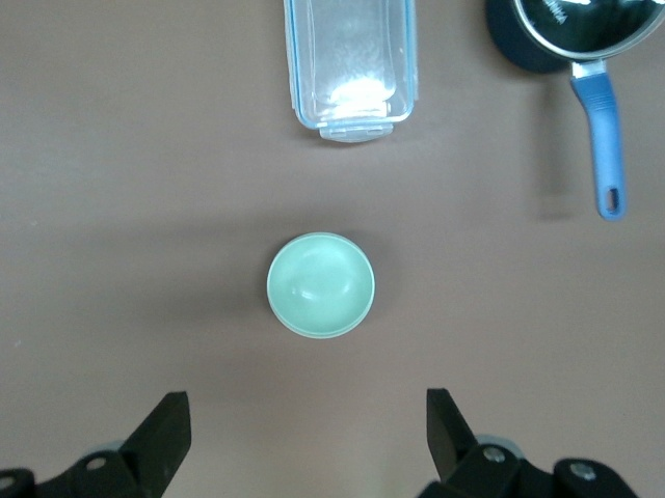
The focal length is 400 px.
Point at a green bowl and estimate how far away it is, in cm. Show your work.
Position in the image: (319, 275)
Edge pixels: (267, 285), (374, 285)
Apparent size = 374 - 267 = 107 px
True size ≈ 13.9 cm
Depth = focal length × true size / apparent size = 400 × 13.9 / 107 = 52.0 cm
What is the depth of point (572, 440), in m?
0.598
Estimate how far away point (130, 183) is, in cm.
52.2
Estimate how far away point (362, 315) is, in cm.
52.5
